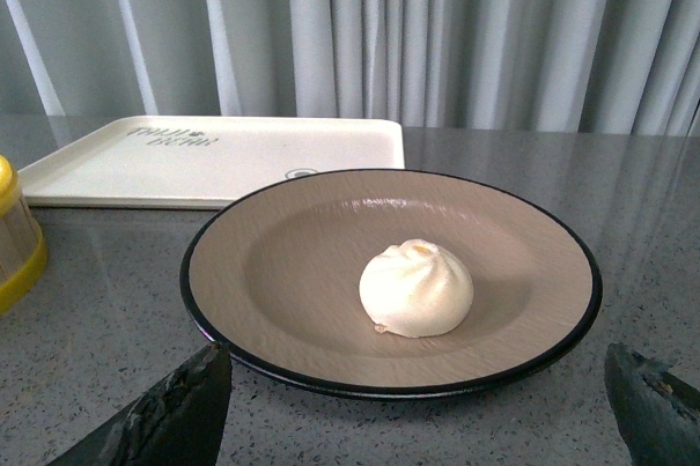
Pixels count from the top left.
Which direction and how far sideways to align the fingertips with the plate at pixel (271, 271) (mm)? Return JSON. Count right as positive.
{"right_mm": -69}
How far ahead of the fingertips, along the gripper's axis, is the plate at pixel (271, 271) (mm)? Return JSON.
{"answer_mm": 160}
